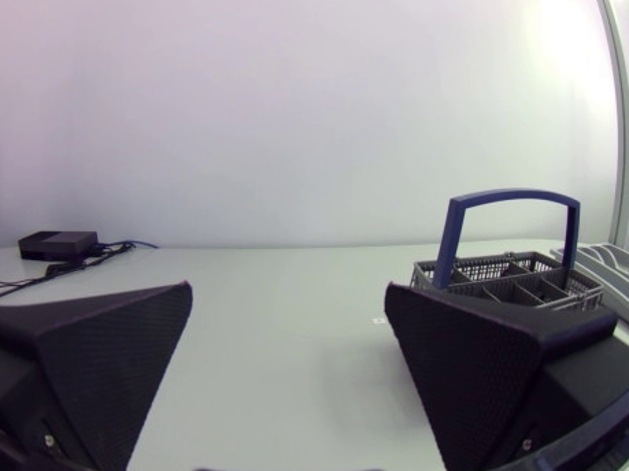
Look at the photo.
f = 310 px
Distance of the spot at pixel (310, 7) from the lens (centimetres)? 64.7 centimetres
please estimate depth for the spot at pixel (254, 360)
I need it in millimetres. 357 millimetres
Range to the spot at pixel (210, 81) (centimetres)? 67.7 centimetres
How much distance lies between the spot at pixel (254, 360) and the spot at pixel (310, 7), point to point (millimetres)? 801 millimetres
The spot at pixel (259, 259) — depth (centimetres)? 71.8 centimetres
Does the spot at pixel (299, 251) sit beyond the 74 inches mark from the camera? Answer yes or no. No
